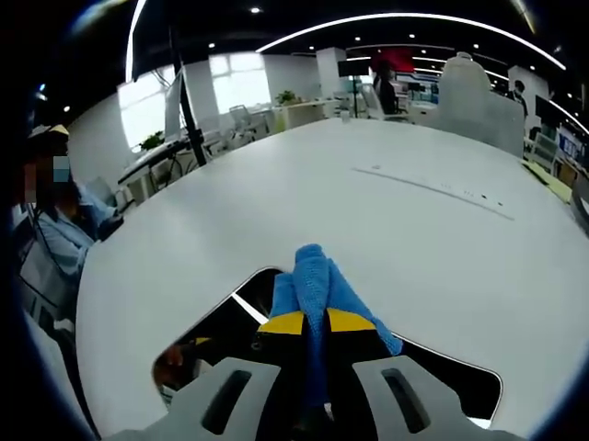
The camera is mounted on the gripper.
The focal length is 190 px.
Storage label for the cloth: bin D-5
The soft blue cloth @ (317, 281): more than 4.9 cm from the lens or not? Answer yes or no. Yes
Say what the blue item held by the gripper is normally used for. Wiping and cleaning surfaces.
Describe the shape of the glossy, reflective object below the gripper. It is a flat, elongated rectangle with rounded corners.
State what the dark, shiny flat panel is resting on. The dark, shiny flat panel is resting on the white table.
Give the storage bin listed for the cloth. Bin D-5
